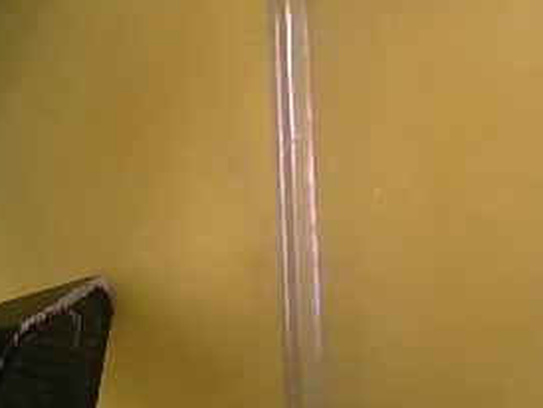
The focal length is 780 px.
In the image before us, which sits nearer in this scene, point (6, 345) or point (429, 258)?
point (6, 345)

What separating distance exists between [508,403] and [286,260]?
33 mm

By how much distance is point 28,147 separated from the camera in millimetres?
105

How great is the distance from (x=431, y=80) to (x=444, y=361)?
0.117 feet

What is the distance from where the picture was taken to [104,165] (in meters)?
0.10

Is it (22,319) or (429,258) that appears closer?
(22,319)

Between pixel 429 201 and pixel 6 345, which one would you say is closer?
pixel 6 345

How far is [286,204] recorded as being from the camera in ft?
0.33

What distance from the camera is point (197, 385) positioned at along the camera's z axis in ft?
0.33

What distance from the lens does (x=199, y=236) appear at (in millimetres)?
103

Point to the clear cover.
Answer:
(456,276)

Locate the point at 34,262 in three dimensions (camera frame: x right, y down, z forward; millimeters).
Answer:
(-32, 8, 105)

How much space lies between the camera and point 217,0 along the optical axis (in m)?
0.10

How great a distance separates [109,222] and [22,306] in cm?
2.3

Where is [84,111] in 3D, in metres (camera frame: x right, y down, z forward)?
(-0.025, -0.012, 0.105)

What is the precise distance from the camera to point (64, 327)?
0.08 m

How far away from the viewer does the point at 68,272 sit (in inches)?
4.13

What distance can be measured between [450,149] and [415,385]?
0.099 ft
